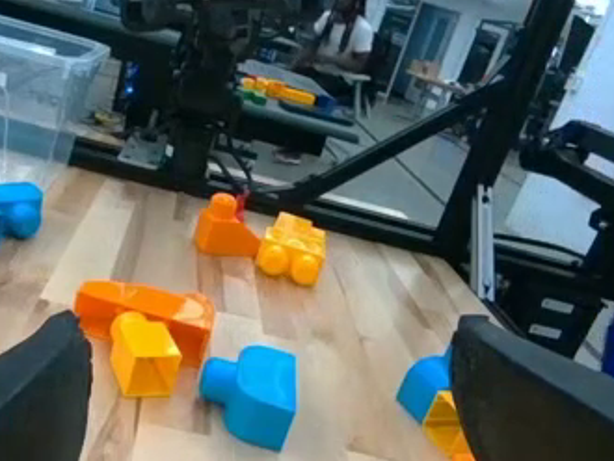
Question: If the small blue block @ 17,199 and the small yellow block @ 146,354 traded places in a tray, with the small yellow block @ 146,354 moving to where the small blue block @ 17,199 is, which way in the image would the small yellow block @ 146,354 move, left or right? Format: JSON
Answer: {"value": "left"}

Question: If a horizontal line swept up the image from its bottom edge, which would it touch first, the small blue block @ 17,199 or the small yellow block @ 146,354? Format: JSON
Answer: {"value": "the small yellow block"}

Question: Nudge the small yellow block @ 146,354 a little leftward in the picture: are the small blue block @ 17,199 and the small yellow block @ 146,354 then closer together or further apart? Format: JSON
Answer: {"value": "closer together"}

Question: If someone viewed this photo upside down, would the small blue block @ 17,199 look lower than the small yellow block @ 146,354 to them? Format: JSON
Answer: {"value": "yes"}

